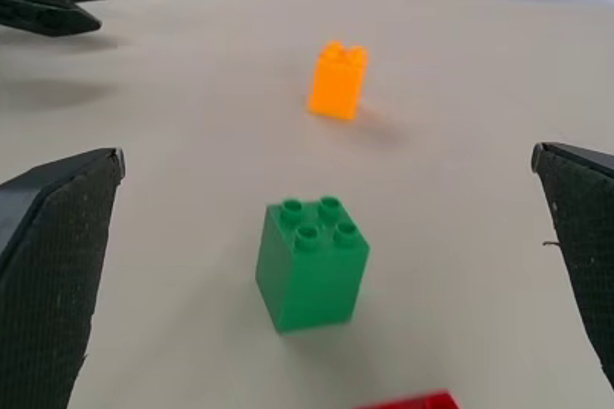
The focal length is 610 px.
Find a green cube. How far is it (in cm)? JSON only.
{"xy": [310, 264], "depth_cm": 22.3}
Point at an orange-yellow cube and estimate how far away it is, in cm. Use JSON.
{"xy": [335, 95], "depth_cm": 40.2}
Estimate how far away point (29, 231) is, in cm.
6.9
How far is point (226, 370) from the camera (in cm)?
21.4
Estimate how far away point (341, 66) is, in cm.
39.5
